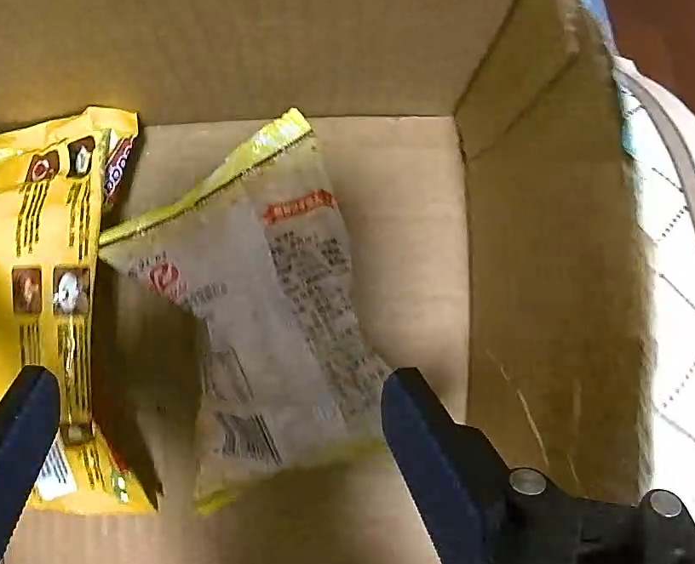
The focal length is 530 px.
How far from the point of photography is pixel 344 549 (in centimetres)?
19.7

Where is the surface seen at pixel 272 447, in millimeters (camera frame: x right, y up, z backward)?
(-22, -54, -162)

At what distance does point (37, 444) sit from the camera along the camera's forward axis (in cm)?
8.8

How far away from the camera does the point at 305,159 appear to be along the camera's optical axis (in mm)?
171

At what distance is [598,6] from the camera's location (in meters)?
0.586

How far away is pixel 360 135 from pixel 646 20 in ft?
3.671

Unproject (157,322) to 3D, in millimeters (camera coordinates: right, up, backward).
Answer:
(-76, -17, -201)

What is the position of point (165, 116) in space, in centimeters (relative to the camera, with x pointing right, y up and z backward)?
(-7.2, 6.7, -19.4)

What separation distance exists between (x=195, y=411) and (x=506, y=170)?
148 mm

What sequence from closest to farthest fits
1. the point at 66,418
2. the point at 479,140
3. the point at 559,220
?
1. the point at 559,220
2. the point at 66,418
3. the point at 479,140

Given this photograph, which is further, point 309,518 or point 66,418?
point 309,518

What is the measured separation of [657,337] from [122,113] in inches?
7.66

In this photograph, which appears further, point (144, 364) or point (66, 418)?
point (144, 364)

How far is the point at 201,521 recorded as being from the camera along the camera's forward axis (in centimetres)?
19.4

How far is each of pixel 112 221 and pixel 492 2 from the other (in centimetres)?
16.3

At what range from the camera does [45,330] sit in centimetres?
16.2

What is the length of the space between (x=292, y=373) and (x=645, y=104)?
25.7 centimetres

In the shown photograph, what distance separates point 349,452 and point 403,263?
78mm

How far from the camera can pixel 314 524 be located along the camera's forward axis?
19.7 cm

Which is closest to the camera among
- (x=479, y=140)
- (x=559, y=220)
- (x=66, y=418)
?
(x=559, y=220)

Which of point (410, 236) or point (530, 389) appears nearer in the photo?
point (530, 389)

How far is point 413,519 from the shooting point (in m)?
0.200

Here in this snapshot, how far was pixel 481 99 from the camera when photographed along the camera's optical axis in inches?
7.08
